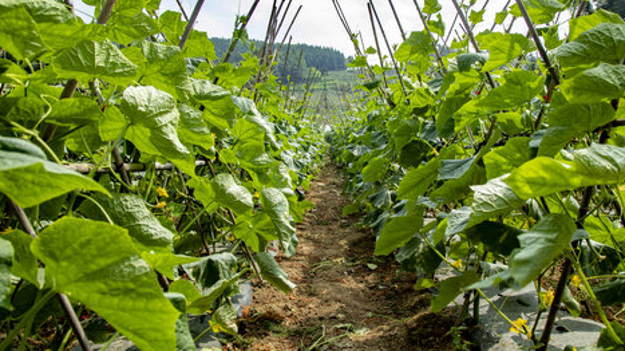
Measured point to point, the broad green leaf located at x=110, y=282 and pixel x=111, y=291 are 1.0 centimetres apart.
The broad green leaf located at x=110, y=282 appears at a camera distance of 47.8 centimetres.
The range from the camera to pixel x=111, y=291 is 47.9 centimetres.
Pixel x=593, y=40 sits 64.2 centimetres from the camera.
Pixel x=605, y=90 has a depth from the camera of 61.0 centimetres.
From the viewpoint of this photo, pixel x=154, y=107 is 65.0 centimetres away.
